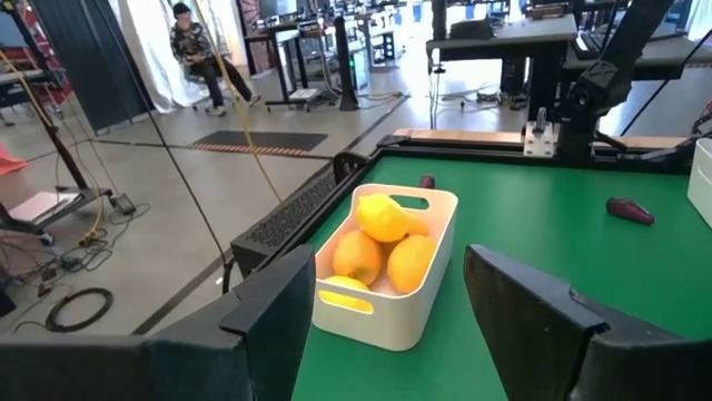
How far into the scene is the surface at (30, 216), counting from the camera? (Unit: meters)
Answer: ~2.33 meters
Let me know the depth of the surface at (230, 212). (Unit: meters)
Answer: ~2.37 meters
the surface at (167, 269) or the surface at (571, 343) nearer to camera
Answer: the surface at (571, 343)
